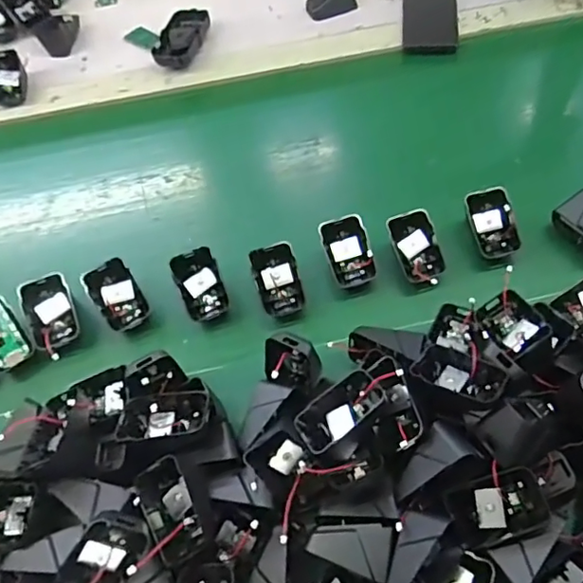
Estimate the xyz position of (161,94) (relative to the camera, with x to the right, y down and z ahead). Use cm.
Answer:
(-17.1, -26.4, 75.8)

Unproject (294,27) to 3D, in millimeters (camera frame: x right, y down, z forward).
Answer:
(6, -372, 779)

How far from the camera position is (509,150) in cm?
69.3

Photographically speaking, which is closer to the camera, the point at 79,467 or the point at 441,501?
the point at 441,501

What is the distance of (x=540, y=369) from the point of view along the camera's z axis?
433 millimetres

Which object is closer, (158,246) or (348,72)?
(158,246)

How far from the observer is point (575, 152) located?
69.3 cm

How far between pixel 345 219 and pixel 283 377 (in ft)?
0.562

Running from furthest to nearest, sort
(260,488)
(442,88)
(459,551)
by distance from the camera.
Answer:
(442,88) > (260,488) > (459,551)

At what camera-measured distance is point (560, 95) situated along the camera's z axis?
68.3 centimetres

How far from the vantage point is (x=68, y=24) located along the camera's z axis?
32.40 inches

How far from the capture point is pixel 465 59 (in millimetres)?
702

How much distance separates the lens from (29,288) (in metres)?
0.556

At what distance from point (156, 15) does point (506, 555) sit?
823mm

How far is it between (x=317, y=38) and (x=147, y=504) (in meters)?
0.624

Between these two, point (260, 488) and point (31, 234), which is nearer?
point (260, 488)

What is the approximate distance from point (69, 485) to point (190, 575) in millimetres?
119

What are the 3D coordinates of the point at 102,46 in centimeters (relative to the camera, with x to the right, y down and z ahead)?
(-26.0, -34.1, 80.0)

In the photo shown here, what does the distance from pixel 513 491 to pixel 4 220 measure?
0.602m

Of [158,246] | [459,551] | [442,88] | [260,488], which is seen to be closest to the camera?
[459,551]

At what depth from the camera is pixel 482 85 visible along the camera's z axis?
688 millimetres

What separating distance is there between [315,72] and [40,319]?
474mm

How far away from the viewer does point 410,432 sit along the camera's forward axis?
0.410 meters
